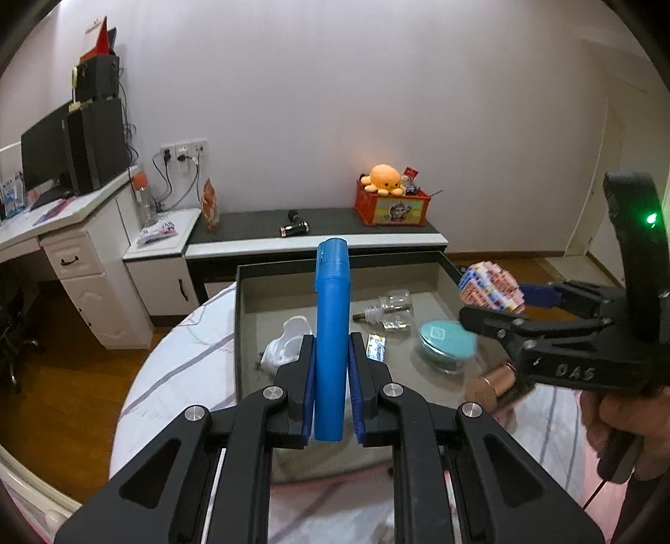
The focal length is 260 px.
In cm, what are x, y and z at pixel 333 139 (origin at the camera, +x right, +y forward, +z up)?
(2.3, 110.4, 64.7)

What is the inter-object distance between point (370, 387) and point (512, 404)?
0.667 ft

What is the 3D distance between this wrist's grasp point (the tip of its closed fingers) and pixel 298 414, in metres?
0.064

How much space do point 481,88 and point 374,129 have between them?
75.5cm

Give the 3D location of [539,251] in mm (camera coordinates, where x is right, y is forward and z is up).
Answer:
(2180, 2000, 247)

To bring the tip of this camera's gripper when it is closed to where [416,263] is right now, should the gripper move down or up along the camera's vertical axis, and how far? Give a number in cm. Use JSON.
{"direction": "up", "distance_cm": 5.1}

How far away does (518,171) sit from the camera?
1381mm

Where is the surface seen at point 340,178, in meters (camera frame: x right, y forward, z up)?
(0.056, 1.237, 0.487)

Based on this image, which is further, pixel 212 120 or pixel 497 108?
pixel 497 108

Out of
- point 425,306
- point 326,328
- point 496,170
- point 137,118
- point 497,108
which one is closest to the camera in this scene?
point 326,328

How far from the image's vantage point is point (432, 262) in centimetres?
35.6

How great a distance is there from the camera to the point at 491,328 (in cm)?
12.8

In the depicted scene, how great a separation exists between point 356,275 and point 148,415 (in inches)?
11.74

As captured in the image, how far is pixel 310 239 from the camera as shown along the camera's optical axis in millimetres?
1046

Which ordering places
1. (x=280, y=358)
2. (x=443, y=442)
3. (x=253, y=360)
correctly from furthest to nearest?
(x=253, y=360) → (x=280, y=358) → (x=443, y=442)

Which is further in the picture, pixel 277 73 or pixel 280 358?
pixel 277 73

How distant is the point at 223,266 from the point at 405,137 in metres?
1.079

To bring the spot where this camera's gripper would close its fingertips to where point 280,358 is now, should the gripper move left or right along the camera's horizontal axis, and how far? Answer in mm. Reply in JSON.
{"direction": "left", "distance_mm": 42}

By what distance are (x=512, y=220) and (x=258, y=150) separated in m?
1.902

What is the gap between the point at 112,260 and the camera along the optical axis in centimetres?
74.6

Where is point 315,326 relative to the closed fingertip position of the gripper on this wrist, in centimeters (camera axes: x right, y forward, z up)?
(-1.6, 16.4, -2.4)

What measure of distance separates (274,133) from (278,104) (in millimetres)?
139

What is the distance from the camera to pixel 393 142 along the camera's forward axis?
116.3 centimetres

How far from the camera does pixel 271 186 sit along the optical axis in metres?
1.183

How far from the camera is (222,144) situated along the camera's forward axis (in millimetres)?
1000

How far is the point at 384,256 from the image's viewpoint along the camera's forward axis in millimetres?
333

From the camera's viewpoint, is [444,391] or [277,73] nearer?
[444,391]
